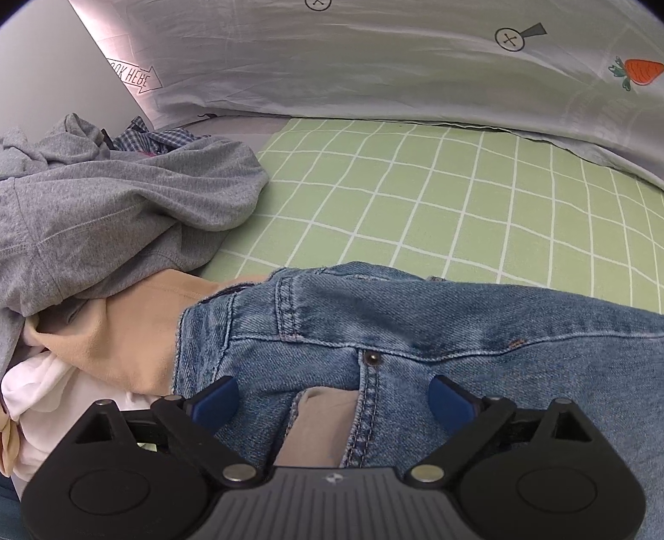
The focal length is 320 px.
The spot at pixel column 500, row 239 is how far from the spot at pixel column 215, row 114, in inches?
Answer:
Approximately 18.4 inches
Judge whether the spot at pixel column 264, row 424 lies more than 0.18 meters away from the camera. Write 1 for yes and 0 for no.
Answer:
0
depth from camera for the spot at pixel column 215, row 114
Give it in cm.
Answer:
Approximately 46.1 centimeters
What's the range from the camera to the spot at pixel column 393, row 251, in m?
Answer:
Approximately 0.226 meters
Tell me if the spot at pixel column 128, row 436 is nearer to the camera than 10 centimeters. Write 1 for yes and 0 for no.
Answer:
1
